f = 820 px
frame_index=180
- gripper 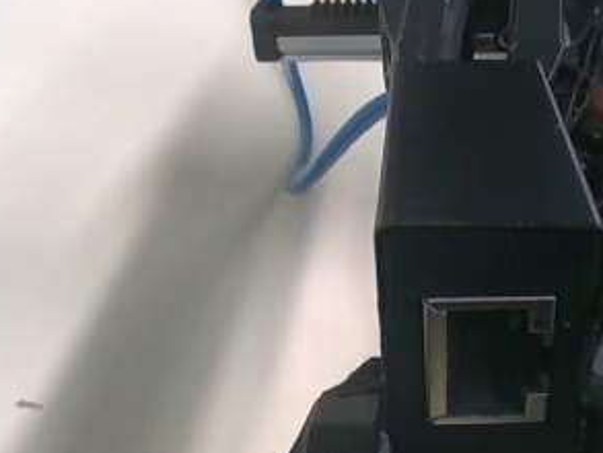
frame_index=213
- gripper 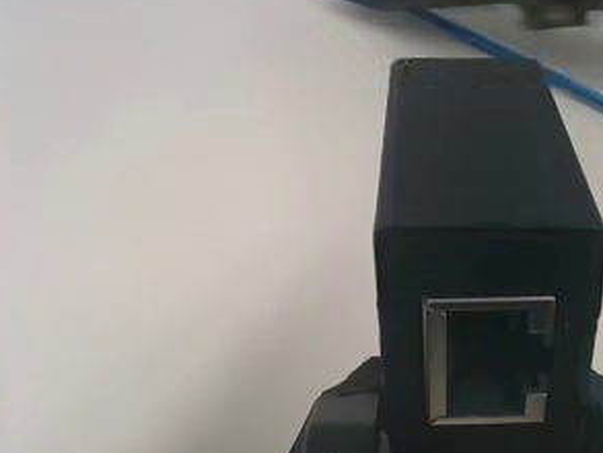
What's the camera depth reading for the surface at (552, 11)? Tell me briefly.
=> About 31.8 centimetres from the camera.
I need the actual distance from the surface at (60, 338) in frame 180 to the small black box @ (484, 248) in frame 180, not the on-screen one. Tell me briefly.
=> Approximately 18.8 centimetres.
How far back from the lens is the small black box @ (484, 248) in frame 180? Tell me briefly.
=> Its depth is about 6.9 centimetres.
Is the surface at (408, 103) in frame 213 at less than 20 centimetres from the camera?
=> yes
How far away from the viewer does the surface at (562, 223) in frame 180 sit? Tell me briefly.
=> About 6.8 centimetres.
